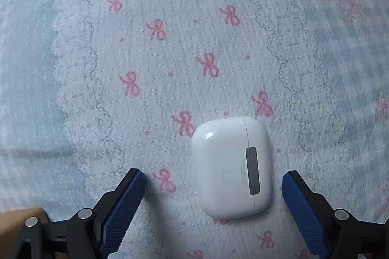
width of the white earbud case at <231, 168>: 0.044 m
